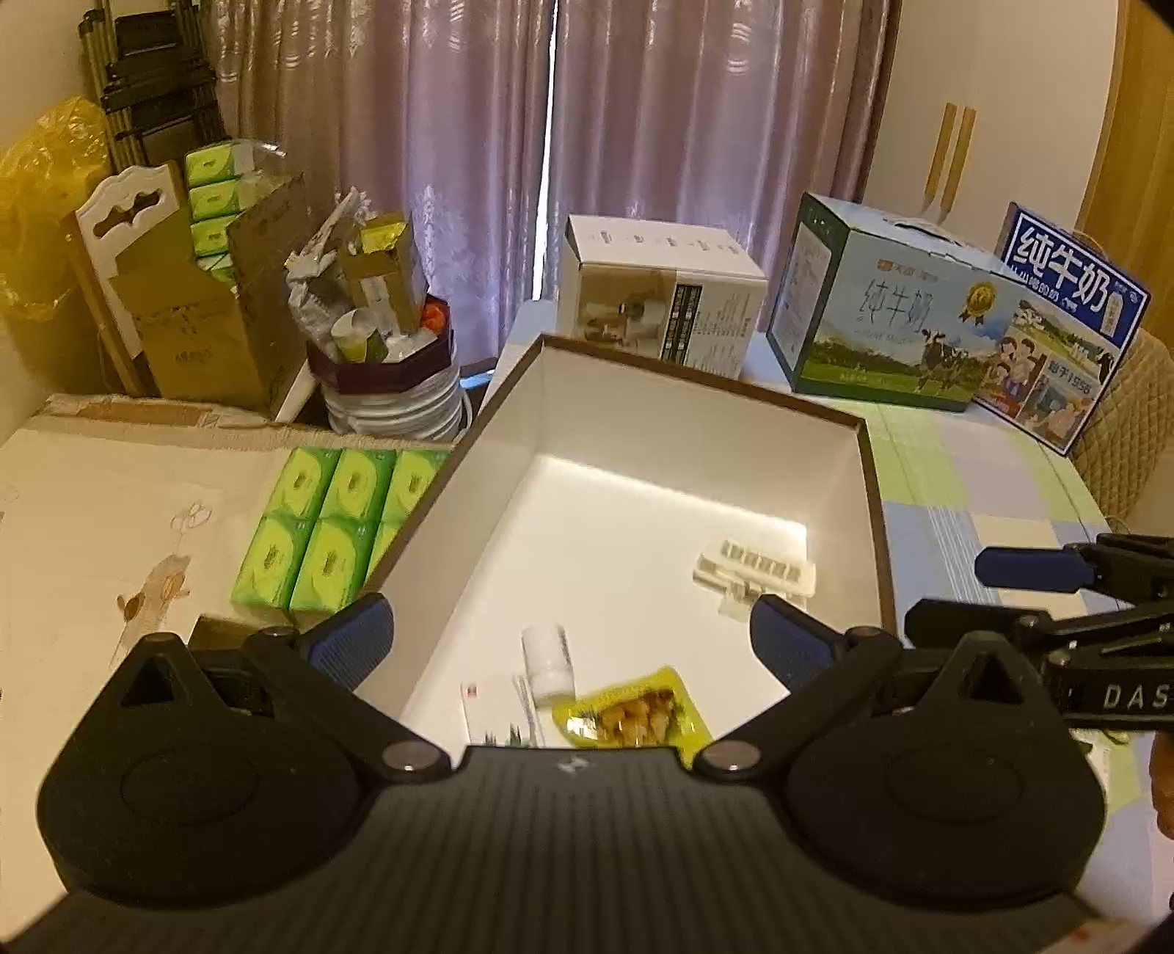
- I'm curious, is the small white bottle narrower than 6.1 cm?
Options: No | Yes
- Yes
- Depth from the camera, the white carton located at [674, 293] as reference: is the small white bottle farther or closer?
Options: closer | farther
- closer
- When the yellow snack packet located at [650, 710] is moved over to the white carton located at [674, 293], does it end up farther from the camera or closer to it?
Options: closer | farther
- farther
